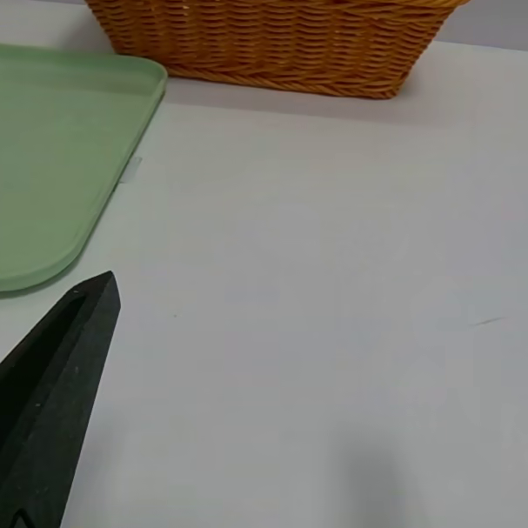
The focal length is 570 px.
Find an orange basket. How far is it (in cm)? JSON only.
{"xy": [334, 46], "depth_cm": 41.0}
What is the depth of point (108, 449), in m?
0.195
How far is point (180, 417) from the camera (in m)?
0.207
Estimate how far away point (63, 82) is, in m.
0.404
